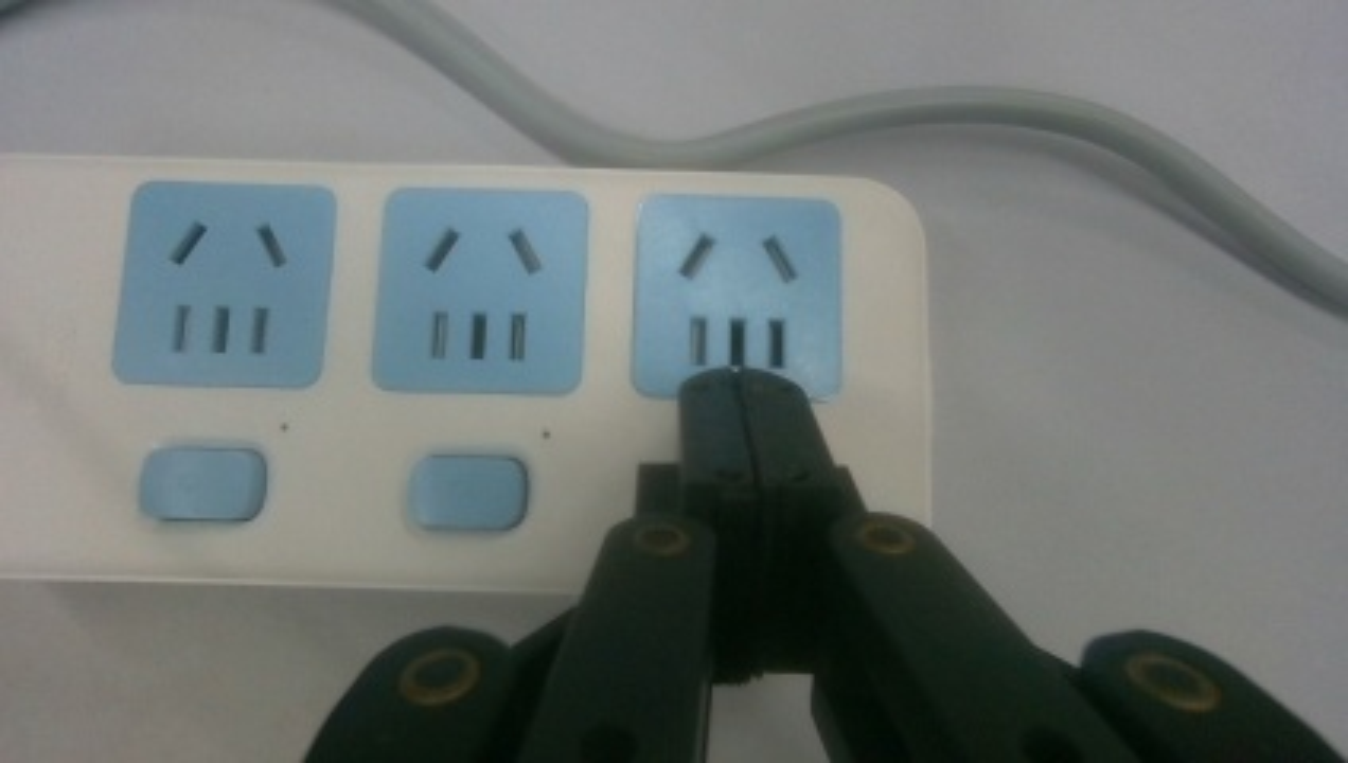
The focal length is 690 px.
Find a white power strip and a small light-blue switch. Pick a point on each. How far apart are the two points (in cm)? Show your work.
White power strip: pixel (309, 433), depth ≈ 11.1 cm
Small light-blue switch: pixel (205, 484), depth ≈ 10.8 cm
Offset across the image ≈ 1.7 cm
Depth offset = 11.1 - 10.8 = 0.3 cm
Total distance = √(offset across the image² + depth offset²) = √(1.7² + 0.3²) = 1.7 cm
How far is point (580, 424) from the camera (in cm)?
11.2
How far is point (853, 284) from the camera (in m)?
0.117
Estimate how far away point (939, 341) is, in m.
0.146
